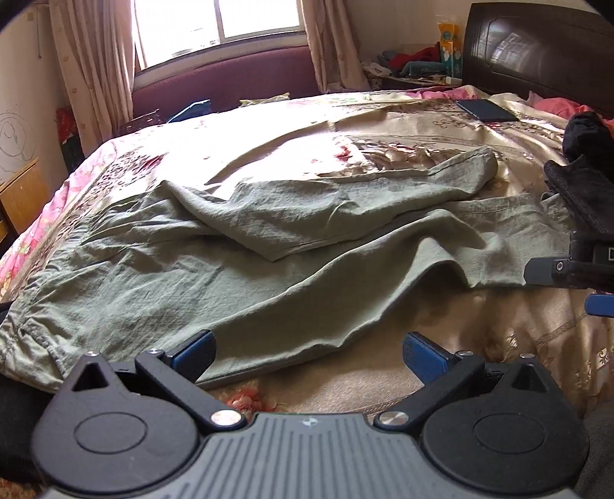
**How far is point 504,277 beyond point 375,386 as seen from the camera? Give it in inches.**
1.5 inches.

**How far is point 207,68 beyond point 479,211 as seen from the camera? Give it in inches.**
52.9 inches.

**How far is point 488,119 beyond point 248,269 as seen from the camera? Give it in inches.**
16.0 inches.

**how far away is point 504,277 from point 248,269
Give it in inches.**
9.9 inches.

**Would you say point 476,375 sits under 2 inches away from the camera?**
Nope.

**Between point 479,211 and point 375,386, how far is it? Give it in inches.**
10.2 inches.

**How distant is point 488,119 from point 207,68? Give it in inches.**
75.8 inches.

